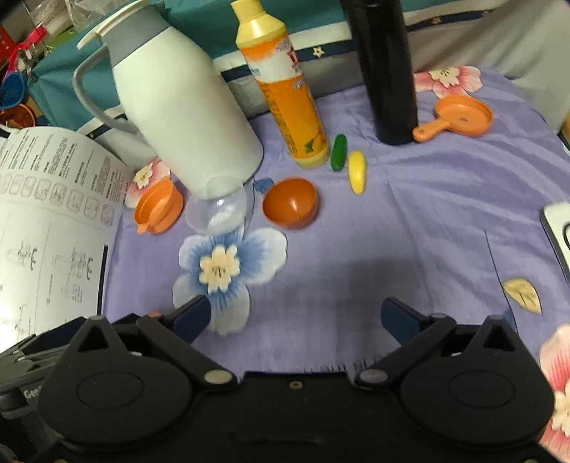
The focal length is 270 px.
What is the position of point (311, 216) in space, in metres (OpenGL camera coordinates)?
(0.018, 0.021, -0.296)

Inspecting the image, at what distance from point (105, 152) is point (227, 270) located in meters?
0.435

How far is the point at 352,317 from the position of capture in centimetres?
24.3

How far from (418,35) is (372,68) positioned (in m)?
0.132

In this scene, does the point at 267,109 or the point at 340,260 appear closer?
the point at 340,260

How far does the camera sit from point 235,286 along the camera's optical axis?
0.305 m

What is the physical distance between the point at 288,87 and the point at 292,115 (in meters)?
0.037

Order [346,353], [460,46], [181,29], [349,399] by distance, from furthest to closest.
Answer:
1. [460,46]
2. [181,29]
3. [346,353]
4. [349,399]

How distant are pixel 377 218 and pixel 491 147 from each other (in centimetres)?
19.9

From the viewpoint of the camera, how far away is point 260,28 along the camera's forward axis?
0.199 m

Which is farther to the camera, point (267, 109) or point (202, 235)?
point (267, 109)

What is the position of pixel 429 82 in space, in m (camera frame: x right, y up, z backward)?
(0.233, 0.264, -0.359)

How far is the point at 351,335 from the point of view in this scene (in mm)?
234

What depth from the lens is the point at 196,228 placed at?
1.243 ft

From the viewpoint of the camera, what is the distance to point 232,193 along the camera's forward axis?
0.389 meters

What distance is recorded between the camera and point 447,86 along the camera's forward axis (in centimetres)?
35.1

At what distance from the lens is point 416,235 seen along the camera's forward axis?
0.261m

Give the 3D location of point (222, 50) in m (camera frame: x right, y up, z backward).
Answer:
(-0.111, 0.283, -0.321)

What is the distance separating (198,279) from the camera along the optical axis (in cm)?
32.9

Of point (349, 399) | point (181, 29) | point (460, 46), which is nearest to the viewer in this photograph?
point (349, 399)

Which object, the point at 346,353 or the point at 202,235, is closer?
the point at 346,353

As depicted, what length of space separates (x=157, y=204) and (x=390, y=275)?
1.341ft

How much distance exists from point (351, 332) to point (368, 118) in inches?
12.53
